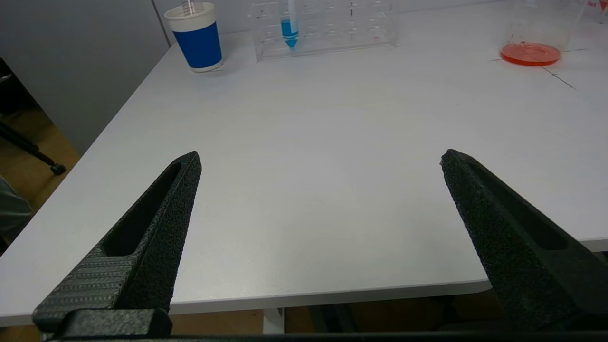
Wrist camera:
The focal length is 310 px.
depth from camera for the surface at column 318, row 106 Approximately 39.4 cm
So how far away from us is the surface at column 200, row 70 in this picture? Approximately 51.5 cm
What's the front-to-back distance from the surface at column 219, row 164 to the surface at column 427, row 89, relative to the camera? Approximately 6.1 cm
Which is farther away in this picture, the surface at column 315, row 217 or the surface at column 494, row 84? The surface at column 494, row 84
